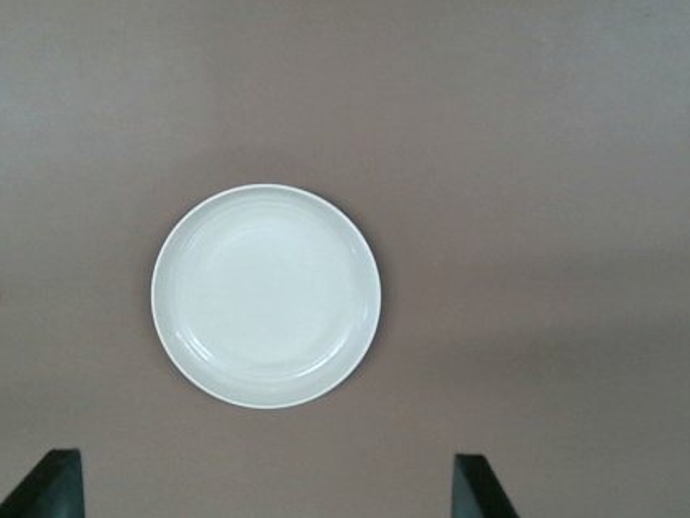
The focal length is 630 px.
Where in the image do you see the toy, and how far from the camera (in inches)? Toy not found.
Tell me the distance from the camera to the empty beige plate. Give it in inches. Number only. 22.2
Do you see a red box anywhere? No.
